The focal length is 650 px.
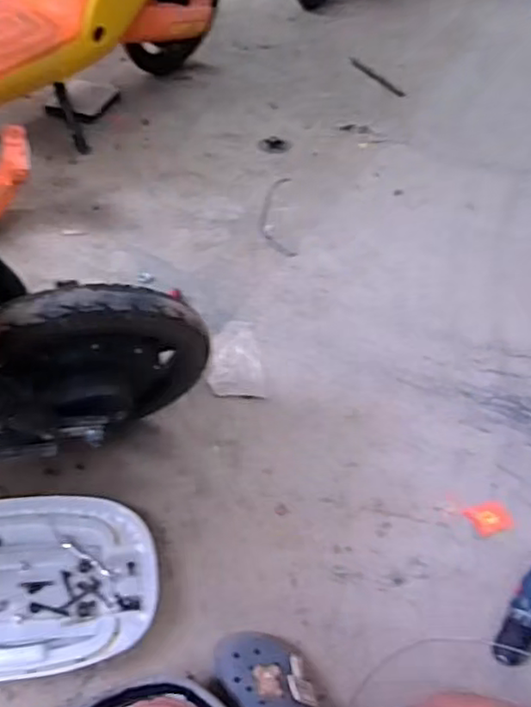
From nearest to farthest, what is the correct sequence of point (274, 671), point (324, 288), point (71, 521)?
point (274, 671) → point (71, 521) → point (324, 288)

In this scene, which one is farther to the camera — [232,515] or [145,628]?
[232,515]

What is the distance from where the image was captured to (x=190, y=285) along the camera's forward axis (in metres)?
1.349

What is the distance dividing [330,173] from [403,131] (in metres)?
0.279

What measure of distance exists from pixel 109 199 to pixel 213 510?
882mm

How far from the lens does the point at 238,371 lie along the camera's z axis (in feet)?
3.910

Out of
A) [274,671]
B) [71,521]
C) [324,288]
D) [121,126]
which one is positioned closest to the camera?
[274,671]

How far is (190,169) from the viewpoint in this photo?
167.4cm

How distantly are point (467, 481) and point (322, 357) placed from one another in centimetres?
34.2

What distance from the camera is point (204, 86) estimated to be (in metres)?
2.017

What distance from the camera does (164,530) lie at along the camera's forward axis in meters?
0.941

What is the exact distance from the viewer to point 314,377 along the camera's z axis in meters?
1.214

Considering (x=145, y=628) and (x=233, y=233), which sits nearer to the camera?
(x=145, y=628)

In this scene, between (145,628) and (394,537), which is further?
(394,537)

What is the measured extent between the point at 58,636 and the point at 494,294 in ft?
3.631

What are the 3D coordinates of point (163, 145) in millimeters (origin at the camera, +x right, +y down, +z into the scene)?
(-282, -531, 1761)

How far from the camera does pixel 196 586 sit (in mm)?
892

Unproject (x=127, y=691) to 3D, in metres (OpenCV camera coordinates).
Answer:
(-0.161, 0.395, 0.696)

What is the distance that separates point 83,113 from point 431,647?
156.0cm

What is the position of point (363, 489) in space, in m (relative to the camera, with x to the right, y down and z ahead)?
(0.152, 0.226, 1.046)

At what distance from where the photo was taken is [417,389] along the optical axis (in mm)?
1212

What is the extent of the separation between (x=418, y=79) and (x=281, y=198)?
0.813m

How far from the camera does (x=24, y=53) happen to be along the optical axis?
5.061ft
